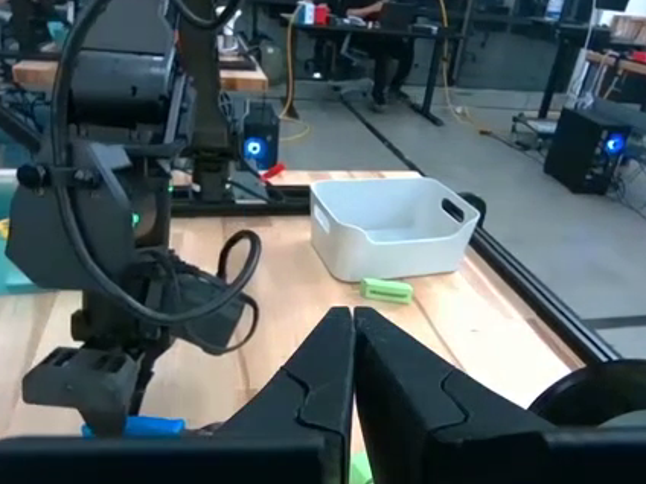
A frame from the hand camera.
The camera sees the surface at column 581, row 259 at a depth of 2.54 m.
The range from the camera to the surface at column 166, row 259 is 0.32 m.
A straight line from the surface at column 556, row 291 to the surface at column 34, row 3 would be 2.37 m long.
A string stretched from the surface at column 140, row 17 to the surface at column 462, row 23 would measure 5.08 m.
